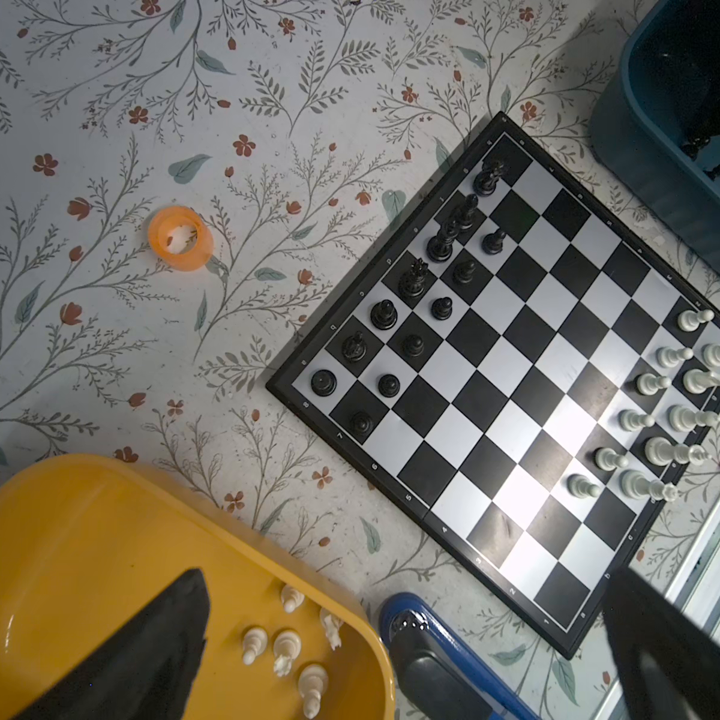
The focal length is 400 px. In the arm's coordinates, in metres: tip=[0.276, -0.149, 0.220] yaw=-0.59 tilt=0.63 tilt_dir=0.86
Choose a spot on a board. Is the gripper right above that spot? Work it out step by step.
Board: pixel (498, 418)
Spot straight below the gripper: (377, 484)
Gap right in the image ≈ 0.089 m
Gap up in the image ≈ 0.043 m
Image right, in the arm's axes = (cos(yaw), sin(yaw)) = (cos(-0.59), sin(-0.59)) = (0.831, -0.556)
Image up, in the arm's axes = (-sin(yaw), cos(yaw)) = (0.556, 0.831)
Move = gap right * image right + gap up * image up = 0.089 * (0.831, -0.556) + 0.043 * (0.556, 0.831) = (0.098, -0.014) m
Goal = tip + move = (0.276, -0.149) + (0.098, -0.014) = (0.374, -0.163) m
Length of the move = sqrt(0.098^2 + (-0.014)^2) = 0.099 m
Lined up (within 0.02 m)? 0.099 >= 0.02, so no
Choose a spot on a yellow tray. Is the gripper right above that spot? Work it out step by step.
Yellow tray: pixel (90, 531)
Spot straight below the gripper: (377, 484)
Gap right in the image ≈ -0.191 m
Gap up in the image ≈ -0.026 m
Image right, in the arm's axes = (cos(yaw), sin(yaw)) = (cos(-0.59), sin(-0.59)) = (0.831, -0.556)
Image up, in the arm's axes = (-sin(yaw), cos(yaw)) = (0.556, 0.831)
Move = gap right * image right + gap up * image up = -0.191 * (0.831, -0.556) + (-0.026) * (0.556, 0.831) = (-0.173, 0.085) m
Goal = tip + move = (0.276, -0.149) + (-0.173, 0.085) = (0.103, -0.064) m
Length of the move = sqrt((-0.173)^2 + 0.085^2) = 0.193 m
Lined up (within 0.02 m)? 0.193 >= 0.02, so no
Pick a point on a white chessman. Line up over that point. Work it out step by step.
White chessman: pixel (719, 356)
Spot straight below the gripper: (377, 484)
Gap right in the image ≈ 0.271 m
Gap up in the image ≈ 0.088 m
Image right, in the arm's axes = (cos(yaw), sin(yaw)) = (cos(-0.59), sin(-0.59)) = (0.831, -0.556)
Image up, in the arm's axes = (-sin(yaw), cos(yaw)) = (0.556, 0.831)
Move = gap right * image right + gap up * image up = 0.271 * (0.831, -0.556) + 0.088 * (0.556, 0.831) = (0.274, -0.078) m
Goal = tip + move = (0.276, -0.149) + (0.274, -0.078) = (0.550, -0.227) m
Length of the move = sqrt(0.274^2 + (-0.078)^2) = 0.285 m
Already lined up (within 0.02 m)? 0.285 >= 0.02, so no
